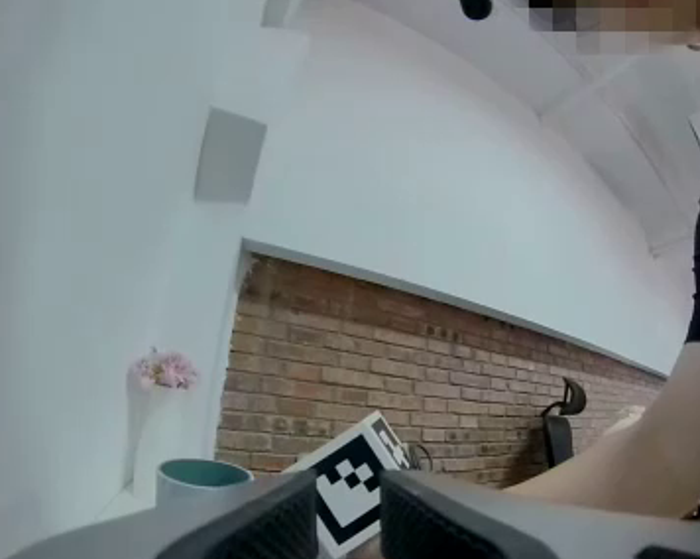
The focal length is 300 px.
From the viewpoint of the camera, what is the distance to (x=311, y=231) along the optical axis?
35.39 inches

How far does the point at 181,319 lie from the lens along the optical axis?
0.62 metres

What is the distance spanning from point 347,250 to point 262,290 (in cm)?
29.1

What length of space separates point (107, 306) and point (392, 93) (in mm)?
1353

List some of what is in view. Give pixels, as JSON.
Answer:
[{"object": "cup", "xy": [201, 479]}]

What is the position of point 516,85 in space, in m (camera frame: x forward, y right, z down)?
(1.772, 1.113, -1.371)

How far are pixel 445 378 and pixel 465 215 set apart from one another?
0.67m

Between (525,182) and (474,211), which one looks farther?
(525,182)

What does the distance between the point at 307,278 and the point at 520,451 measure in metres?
1.23

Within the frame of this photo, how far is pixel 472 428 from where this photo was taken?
105.9 cm

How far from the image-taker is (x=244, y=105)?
27.18 inches

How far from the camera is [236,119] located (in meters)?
0.67

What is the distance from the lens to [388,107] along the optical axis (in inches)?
47.70

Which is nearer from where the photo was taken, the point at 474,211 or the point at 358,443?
the point at 358,443

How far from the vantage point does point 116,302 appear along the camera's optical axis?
39.3 centimetres

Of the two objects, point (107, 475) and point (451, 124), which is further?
point (451, 124)

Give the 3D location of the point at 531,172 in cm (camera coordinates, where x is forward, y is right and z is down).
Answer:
(154.6, 102.5, -64.5)

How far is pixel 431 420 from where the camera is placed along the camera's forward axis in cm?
99.8
